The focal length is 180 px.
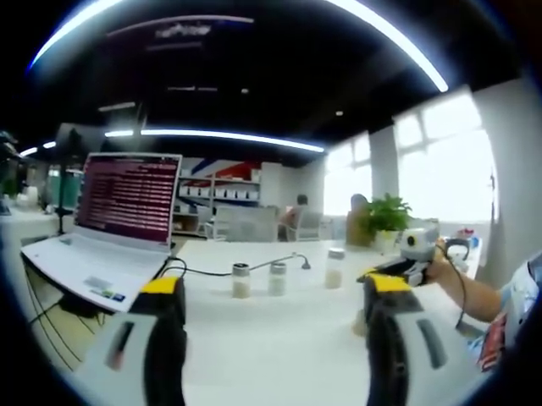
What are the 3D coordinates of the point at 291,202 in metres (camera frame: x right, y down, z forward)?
(0.513, 0.064, 5.661)

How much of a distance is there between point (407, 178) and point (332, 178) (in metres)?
2.183

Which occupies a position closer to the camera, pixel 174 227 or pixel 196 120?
pixel 196 120

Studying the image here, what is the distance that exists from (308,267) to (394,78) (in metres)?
2.708

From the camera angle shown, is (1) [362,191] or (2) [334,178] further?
(2) [334,178]

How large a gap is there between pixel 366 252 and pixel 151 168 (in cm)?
111.6

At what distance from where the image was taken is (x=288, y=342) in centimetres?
24.0

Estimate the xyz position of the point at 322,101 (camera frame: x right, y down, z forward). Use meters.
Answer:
(0.763, -1.621, 2.515)

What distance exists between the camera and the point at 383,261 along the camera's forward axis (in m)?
0.722

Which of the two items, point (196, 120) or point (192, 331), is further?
point (196, 120)

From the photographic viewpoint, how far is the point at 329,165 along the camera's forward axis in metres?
4.395

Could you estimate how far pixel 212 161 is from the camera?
5.252 meters

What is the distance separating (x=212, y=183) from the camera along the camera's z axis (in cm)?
492.1

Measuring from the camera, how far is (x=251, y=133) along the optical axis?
3855mm

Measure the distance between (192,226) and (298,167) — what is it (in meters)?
3.874

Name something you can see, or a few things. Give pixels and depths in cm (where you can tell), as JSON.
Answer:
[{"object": "black cable", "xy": [198, 271]}, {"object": "open laptop", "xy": [127, 199], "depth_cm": 32.8}, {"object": "potted plant", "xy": [388, 216], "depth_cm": 93.8}]

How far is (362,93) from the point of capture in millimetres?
2067

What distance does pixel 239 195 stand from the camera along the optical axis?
514.3 cm
